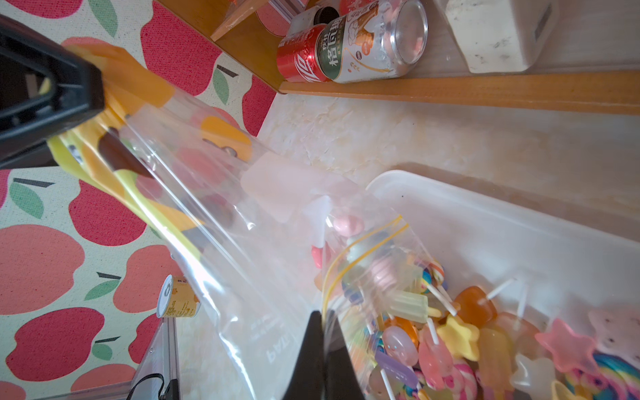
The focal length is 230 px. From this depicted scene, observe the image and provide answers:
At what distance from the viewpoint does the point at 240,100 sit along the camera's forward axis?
527 millimetres

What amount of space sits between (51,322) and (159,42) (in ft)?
1.959

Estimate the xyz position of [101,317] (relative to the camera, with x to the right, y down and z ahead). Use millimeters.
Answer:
(-519, 258, 550)

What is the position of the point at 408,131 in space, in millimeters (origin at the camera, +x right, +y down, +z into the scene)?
(92, -66, 236)

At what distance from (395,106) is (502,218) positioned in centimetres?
15.6

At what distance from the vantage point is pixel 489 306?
0.477 feet

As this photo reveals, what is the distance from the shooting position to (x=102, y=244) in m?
0.494

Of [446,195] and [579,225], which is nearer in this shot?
[579,225]

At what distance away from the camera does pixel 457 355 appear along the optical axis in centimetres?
13.7

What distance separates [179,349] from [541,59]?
2.208 feet

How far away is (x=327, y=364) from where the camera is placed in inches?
2.69

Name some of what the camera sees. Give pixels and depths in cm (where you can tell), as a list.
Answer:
- bag (222, 210)
- candies (469, 333): 13.5 cm

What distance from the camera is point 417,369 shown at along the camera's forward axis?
0.484 feet

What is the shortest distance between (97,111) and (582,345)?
244mm

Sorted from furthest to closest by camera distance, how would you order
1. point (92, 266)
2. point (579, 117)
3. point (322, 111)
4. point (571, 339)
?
point (92, 266) > point (322, 111) > point (579, 117) > point (571, 339)

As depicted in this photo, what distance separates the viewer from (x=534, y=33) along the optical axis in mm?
139

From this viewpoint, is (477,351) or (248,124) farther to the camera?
(248,124)

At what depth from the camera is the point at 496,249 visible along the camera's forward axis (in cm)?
15.5
